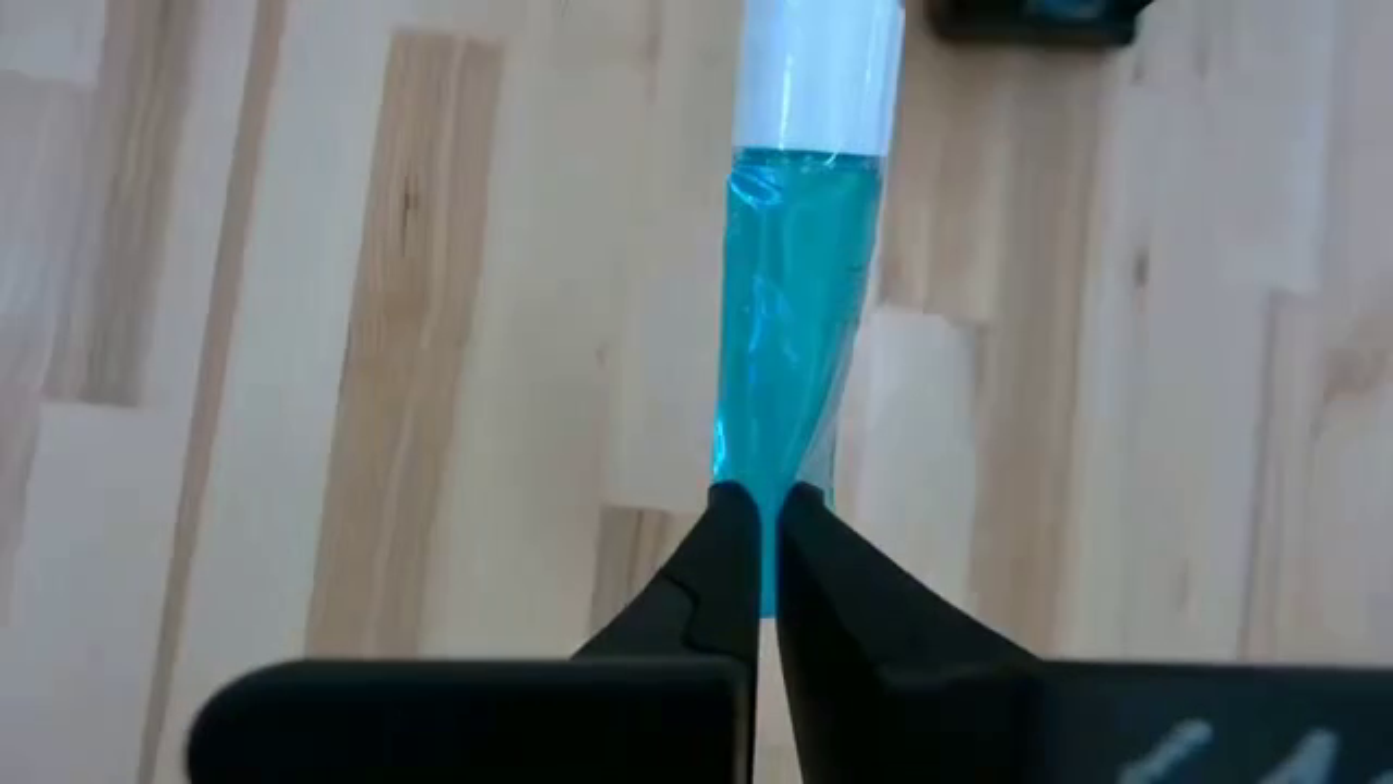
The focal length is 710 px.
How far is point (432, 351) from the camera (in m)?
0.235
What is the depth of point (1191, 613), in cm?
26.2
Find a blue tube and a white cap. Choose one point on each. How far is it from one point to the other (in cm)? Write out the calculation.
Blue tube: pixel (789, 351), depth ≈ 10.0 cm
White cap: pixel (821, 77), depth ≈ 9.4 cm
Gap across the image ≈ 3.6 cm
Depth gap = 10.0 − 9.4 = 0.6 cm
Total distance = √(gap across the image² + depth gap²) = √(3.6² + 0.6²) = 3.6 cm
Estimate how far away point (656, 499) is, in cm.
24.2
